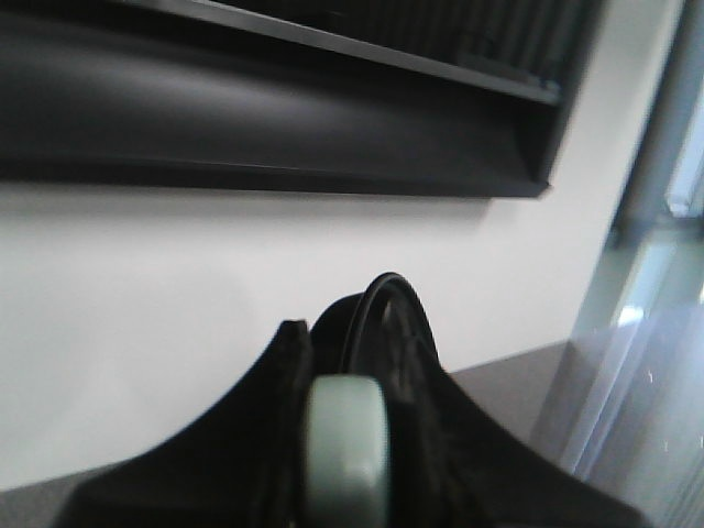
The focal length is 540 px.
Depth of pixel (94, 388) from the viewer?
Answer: 47.9 centimetres, roughly.
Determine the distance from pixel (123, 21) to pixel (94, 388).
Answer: I'd say 30.9 centimetres.
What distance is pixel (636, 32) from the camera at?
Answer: Roughly 83.9 centimetres from the viewpoint.
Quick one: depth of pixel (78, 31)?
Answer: 35.1 centimetres from the camera.
